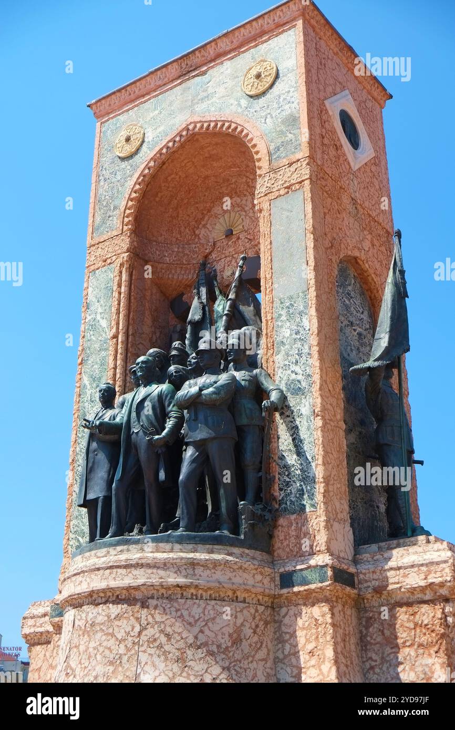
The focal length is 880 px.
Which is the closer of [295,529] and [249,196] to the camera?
[295,529]

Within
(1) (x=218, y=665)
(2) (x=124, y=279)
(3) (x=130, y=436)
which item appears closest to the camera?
(1) (x=218, y=665)

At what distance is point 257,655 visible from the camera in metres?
7.73

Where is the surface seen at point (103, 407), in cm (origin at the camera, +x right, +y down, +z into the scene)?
(-133, 46, 948)

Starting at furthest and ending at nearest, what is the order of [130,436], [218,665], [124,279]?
[124,279], [130,436], [218,665]

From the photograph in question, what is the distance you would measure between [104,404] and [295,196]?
121 inches

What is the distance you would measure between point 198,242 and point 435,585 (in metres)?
5.79

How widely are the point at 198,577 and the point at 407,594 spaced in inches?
73.4

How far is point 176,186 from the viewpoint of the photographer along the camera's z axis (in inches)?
454

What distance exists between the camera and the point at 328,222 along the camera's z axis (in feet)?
31.8

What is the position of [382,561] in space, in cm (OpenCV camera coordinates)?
(142, 180, 809)

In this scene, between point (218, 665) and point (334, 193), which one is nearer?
point (218, 665)

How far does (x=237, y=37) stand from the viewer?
1099 cm

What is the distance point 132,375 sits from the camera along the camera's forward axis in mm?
9445

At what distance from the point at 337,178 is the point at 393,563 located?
4521 millimetres

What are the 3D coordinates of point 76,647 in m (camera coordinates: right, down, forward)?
(-1.35, 2.54, 7.89)

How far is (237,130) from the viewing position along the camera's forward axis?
10.5 metres

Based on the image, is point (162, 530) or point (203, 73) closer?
point (162, 530)

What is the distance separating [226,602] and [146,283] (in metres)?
4.70

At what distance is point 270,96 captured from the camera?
10.3 meters

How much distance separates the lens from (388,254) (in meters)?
10.9

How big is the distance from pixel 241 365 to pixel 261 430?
0.83 m

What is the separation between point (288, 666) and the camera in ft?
25.4
